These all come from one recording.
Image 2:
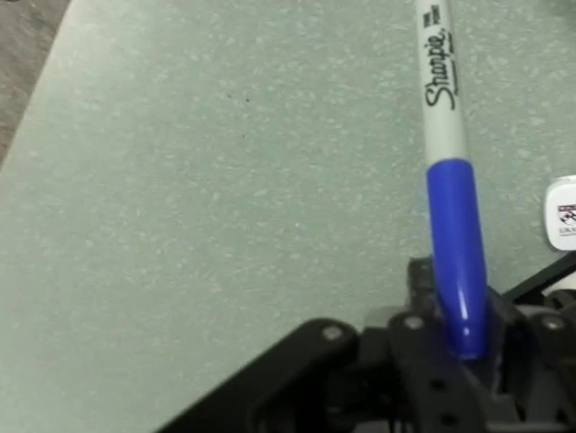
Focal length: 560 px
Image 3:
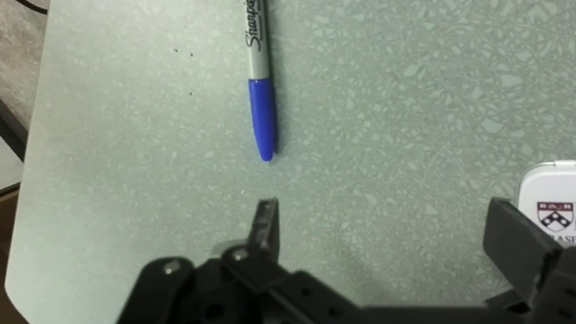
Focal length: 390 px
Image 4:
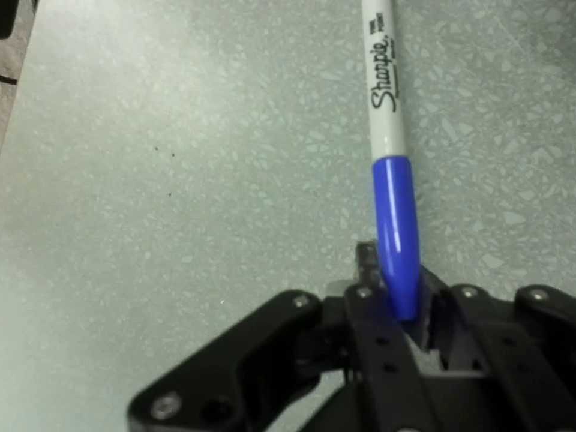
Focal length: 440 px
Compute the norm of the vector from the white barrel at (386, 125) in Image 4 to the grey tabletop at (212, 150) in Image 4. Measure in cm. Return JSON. {"value_cm": 11}
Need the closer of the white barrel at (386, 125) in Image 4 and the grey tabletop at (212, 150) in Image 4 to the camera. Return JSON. {"value": "white barrel"}
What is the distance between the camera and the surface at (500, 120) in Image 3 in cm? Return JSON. {"value_cm": 17}
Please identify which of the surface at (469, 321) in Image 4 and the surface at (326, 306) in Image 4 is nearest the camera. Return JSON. {"value": "surface at (469, 321) in Image 4"}
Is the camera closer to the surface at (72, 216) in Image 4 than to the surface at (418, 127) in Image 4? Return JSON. {"value": false}
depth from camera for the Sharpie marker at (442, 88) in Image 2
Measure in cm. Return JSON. {"value_cm": 16}
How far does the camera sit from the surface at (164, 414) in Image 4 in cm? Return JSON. {"value_cm": 8}
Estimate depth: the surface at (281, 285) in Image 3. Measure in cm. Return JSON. {"value_cm": 9}
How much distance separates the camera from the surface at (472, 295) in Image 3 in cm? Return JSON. {"value_cm": 21}
